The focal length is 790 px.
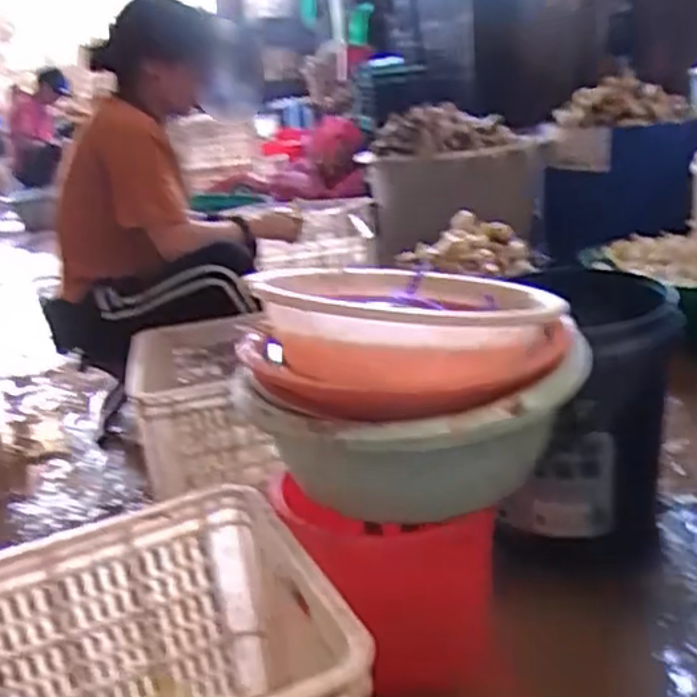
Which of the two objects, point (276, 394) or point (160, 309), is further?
point (160, 309)

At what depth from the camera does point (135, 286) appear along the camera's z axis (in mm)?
1705

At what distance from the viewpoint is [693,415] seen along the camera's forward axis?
5.287 ft

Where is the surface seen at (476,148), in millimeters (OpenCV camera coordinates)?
(444, -693, 2745)

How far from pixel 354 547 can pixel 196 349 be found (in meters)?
0.85

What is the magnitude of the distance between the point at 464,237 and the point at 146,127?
30.29 inches

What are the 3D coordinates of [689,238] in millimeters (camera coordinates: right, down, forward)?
(898, -289, 2082)

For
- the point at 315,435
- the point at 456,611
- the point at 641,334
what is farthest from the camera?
the point at 641,334

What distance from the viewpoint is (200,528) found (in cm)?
90.3

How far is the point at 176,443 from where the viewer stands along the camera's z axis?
1304mm

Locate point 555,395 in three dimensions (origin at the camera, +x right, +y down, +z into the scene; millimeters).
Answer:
(202, 46, 772)

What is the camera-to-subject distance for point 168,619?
3.005ft

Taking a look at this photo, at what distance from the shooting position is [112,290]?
1711 millimetres

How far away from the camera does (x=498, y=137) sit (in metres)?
2.76

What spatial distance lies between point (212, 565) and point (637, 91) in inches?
91.36

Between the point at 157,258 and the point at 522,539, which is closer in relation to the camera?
the point at 522,539

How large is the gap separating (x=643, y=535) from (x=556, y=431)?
7.20 inches

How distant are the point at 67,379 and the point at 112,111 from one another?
0.89m

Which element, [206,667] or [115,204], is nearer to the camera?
[206,667]

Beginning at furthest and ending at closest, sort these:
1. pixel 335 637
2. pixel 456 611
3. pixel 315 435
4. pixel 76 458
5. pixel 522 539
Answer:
pixel 76 458, pixel 522 539, pixel 456 611, pixel 315 435, pixel 335 637

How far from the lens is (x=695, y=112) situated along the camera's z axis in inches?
102.74

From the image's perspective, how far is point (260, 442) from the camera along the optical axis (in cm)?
128.5

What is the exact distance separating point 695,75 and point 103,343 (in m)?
2.05
